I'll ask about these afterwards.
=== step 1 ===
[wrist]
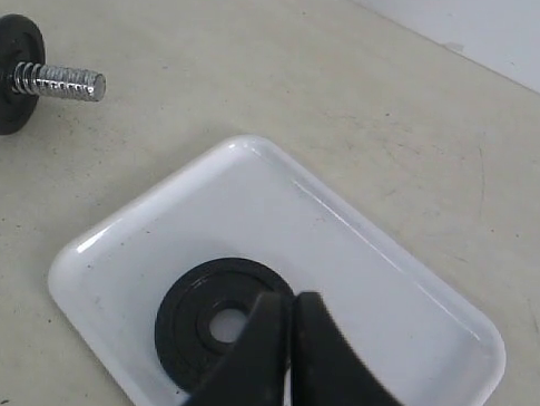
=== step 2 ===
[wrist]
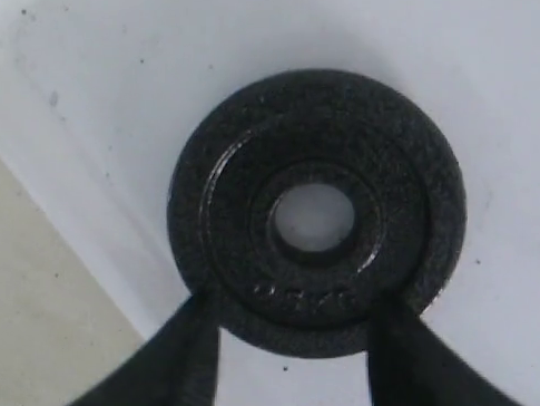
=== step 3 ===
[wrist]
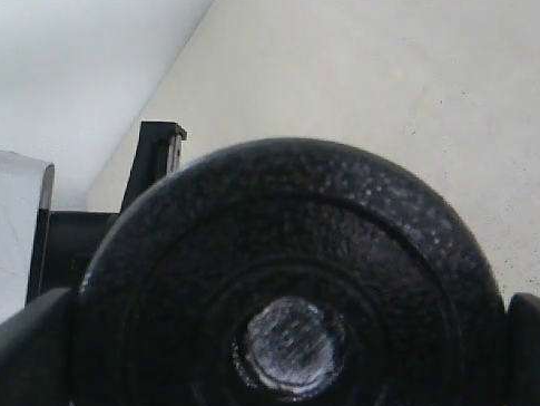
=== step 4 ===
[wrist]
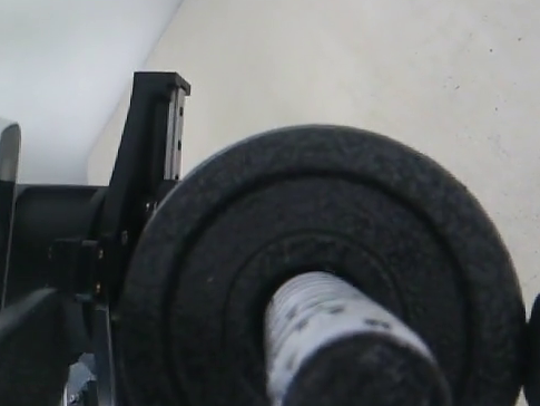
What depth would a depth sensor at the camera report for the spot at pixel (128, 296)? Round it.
11cm
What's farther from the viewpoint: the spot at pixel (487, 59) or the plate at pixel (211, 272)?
the spot at pixel (487, 59)
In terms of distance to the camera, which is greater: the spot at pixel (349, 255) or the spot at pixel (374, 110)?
the spot at pixel (374, 110)
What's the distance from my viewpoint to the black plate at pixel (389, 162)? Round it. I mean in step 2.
16cm
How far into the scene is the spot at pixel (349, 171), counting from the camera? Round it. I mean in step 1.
45cm
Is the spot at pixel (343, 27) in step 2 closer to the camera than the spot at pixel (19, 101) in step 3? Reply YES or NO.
YES
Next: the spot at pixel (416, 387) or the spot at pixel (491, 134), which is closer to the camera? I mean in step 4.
the spot at pixel (416, 387)
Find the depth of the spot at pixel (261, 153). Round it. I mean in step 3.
10cm
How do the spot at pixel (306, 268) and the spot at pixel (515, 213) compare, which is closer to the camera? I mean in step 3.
the spot at pixel (306, 268)
